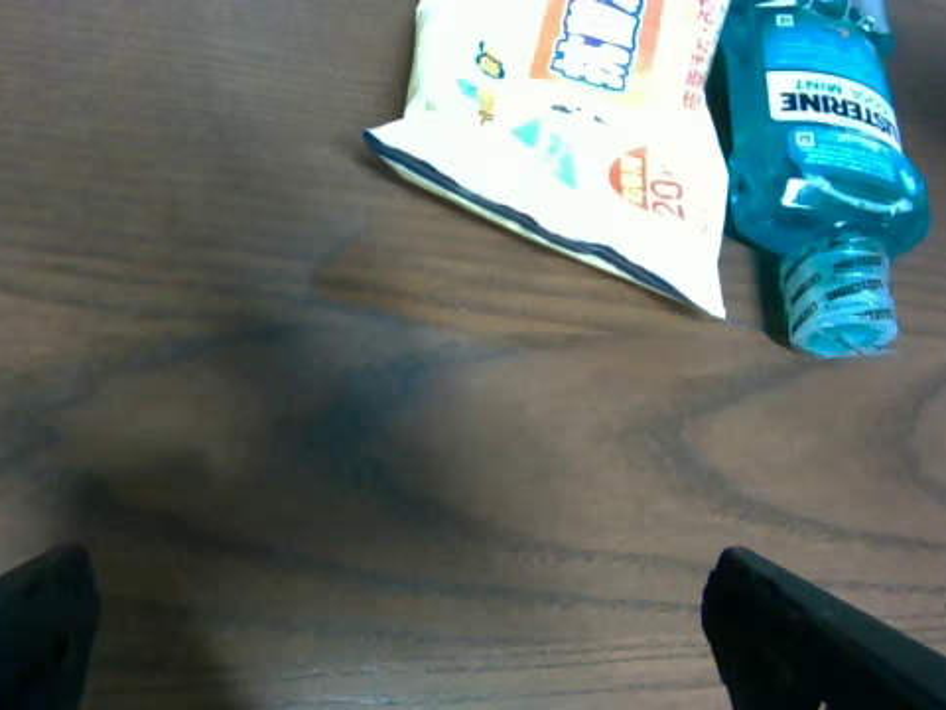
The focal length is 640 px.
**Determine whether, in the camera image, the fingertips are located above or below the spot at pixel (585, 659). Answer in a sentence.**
The fingertips appear above the spot at pixel (585, 659) in the camera image.

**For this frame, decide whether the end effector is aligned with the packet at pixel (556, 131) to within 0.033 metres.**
No

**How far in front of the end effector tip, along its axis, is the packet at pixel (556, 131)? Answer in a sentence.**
Only counting the approach direction, the packet at pixel (556, 131) is forward of the fingertip plane by 0.150 metres.

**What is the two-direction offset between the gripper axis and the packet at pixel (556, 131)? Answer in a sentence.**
Aligning the claw with the packet at pixel (556, 131) in gripper coordinates takes 0.053 metres right and 0.046 metres up.

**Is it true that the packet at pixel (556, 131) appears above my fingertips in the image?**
Yes.

